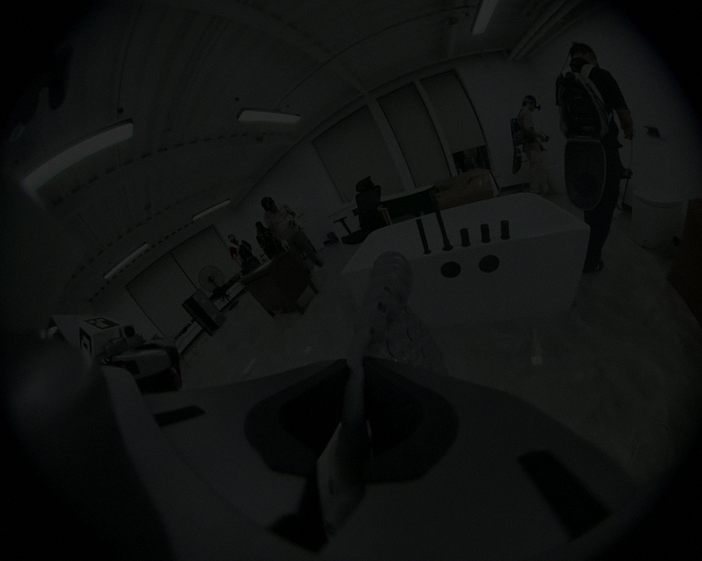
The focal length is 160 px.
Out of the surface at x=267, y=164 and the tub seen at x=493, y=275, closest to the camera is the tub seen at x=493, y=275.
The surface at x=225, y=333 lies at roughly 2.8 metres from the camera.
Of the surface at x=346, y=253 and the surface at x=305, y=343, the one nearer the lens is the surface at x=305, y=343.
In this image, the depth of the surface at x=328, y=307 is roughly 2.0 metres.
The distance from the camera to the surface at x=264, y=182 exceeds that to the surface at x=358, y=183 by 1.8 metres.
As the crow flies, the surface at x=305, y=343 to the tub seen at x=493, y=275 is 1.6 metres.
